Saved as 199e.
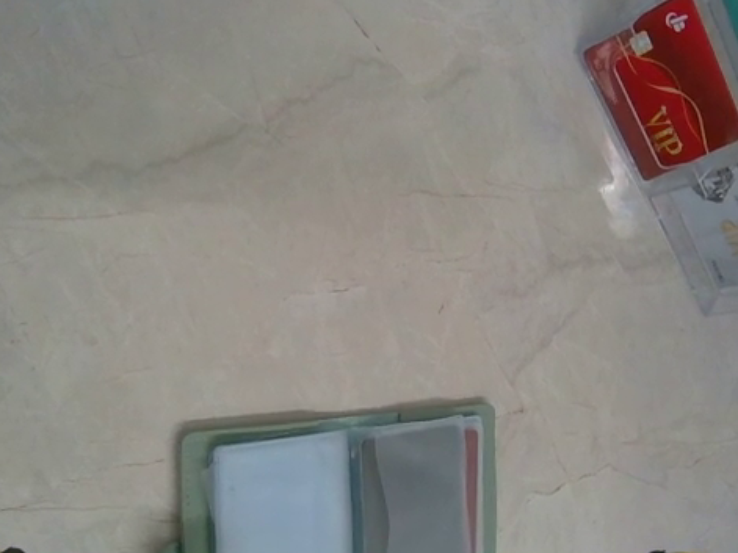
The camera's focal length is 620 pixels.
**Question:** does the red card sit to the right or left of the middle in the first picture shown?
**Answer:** right

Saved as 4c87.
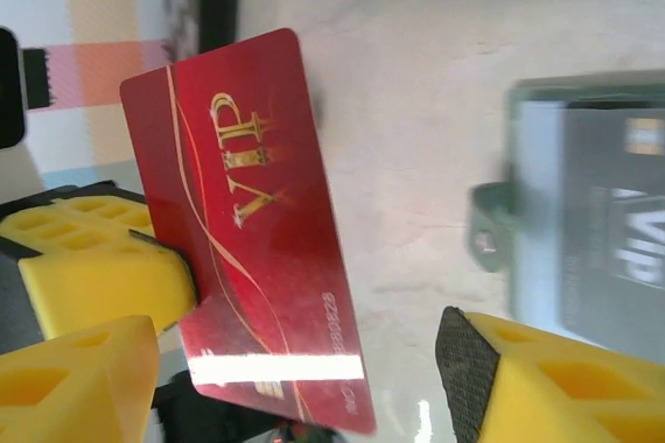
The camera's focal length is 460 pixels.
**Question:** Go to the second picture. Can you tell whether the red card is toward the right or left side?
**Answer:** left

